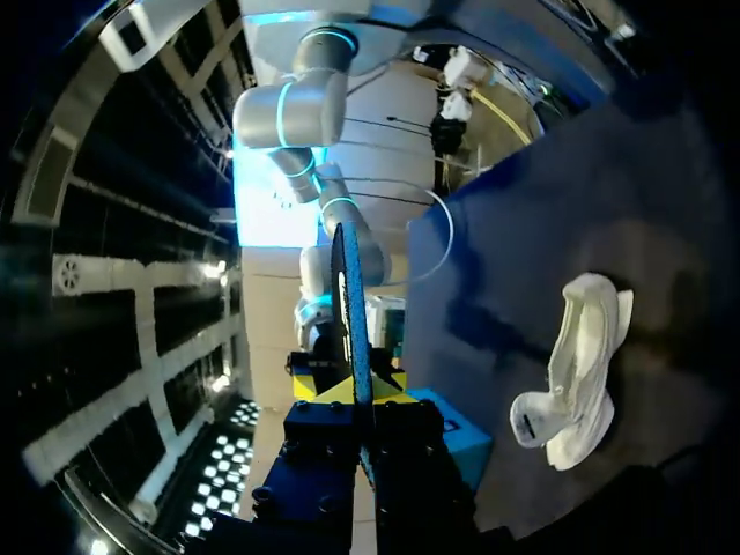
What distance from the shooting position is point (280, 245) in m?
1.823

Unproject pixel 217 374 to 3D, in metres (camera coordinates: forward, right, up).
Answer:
(6.084, -4.546, -2.757)

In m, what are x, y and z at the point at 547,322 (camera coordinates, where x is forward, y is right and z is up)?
(0.341, 0.316, -0.067)

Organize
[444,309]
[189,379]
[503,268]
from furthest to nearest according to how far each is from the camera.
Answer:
[189,379], [444,309], [503,268]

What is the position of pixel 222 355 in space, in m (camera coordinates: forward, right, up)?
(6.401, -4.482, -2.232)

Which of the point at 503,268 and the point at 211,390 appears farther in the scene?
the point at 211,390

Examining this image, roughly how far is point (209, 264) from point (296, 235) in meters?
5.500

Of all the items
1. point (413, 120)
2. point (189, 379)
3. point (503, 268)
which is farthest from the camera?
point (189, 379)

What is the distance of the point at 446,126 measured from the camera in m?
1.850

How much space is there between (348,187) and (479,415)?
80.85 inches

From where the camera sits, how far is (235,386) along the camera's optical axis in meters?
6.624

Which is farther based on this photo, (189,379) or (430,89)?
(189,379)

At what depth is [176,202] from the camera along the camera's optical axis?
399.9 centimetres

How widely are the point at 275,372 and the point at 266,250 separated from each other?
1.298 meters

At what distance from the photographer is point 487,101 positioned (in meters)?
1.428

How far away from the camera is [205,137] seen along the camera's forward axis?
429.2 centimetres

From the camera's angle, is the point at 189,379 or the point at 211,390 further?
the point at 211,390

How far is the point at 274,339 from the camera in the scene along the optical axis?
230.8 centimetres

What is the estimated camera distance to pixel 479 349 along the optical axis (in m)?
0.534

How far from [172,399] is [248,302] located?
4.614 metres

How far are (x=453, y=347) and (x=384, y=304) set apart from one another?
1254 millimetres

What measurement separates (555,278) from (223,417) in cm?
813.1

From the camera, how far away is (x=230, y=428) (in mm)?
5297
